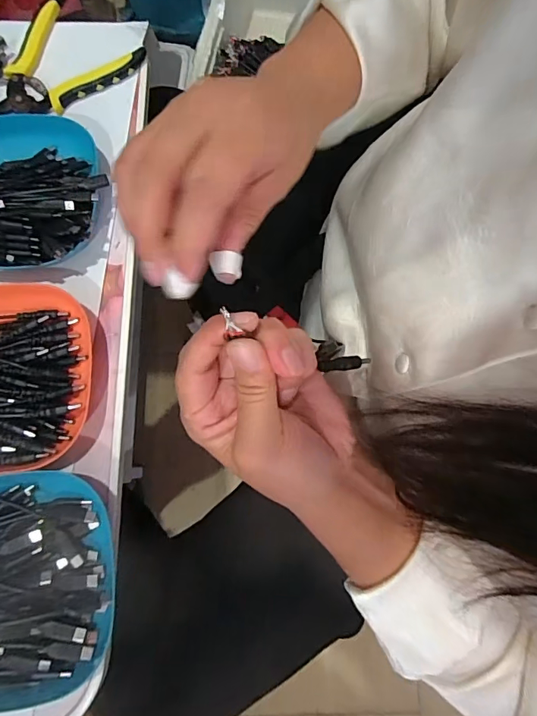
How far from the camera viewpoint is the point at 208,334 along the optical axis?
212mm

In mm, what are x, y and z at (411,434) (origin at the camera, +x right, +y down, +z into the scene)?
(76, 37, 256)

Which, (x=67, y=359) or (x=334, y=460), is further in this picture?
(x=67, y=359)

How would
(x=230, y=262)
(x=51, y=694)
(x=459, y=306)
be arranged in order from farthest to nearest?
(x=51, y=694)
(x=459, y=306)
(x=230, y=262)

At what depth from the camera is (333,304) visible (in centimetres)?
32.8

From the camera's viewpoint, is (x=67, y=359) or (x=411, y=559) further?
(x=67, y=359)

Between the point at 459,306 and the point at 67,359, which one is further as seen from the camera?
the point at 67,359

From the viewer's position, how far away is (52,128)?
1.190 feet

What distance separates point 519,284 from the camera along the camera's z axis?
20.6cm

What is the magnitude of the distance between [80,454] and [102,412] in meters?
0.03

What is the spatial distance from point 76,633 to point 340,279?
298mm

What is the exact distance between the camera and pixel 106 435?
36.2 centimetres

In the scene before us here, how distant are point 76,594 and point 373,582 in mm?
200

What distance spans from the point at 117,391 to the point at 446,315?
0.26m

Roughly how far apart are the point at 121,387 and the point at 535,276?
0.29 metres

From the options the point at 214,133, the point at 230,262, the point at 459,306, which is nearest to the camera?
the point at 214,133

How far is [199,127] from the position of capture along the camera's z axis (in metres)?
0.18

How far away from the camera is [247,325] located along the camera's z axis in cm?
20.8

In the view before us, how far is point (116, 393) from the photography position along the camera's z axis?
1.205 ft

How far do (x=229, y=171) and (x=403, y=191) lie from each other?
4.56 inches

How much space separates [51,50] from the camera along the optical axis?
0.40 m

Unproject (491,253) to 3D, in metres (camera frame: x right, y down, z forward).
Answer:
(0.105, -0.052, 0.213)

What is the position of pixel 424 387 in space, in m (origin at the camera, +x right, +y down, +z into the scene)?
(0.079, 0.012, 0.240)
